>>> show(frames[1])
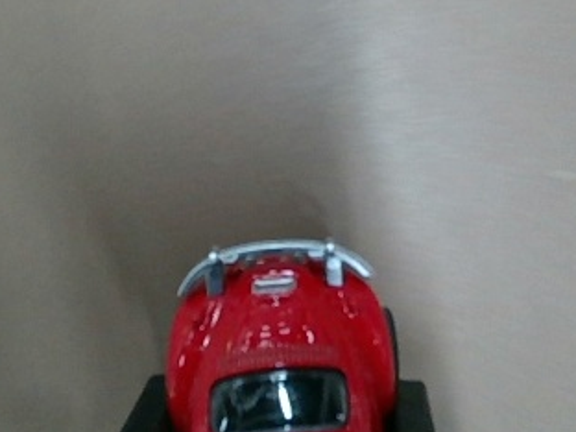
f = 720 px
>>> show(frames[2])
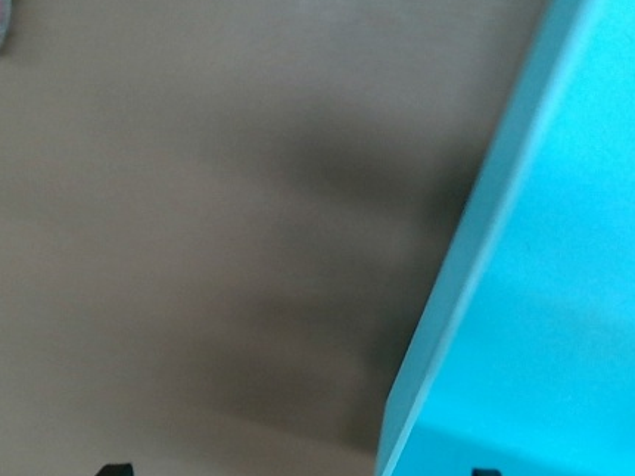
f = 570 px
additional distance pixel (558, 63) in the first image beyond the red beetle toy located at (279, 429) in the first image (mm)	46
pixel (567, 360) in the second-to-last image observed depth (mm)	189
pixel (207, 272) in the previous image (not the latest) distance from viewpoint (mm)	154
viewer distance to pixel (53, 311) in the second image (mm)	374
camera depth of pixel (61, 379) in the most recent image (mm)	390
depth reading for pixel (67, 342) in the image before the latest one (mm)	186
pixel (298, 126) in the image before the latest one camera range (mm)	180
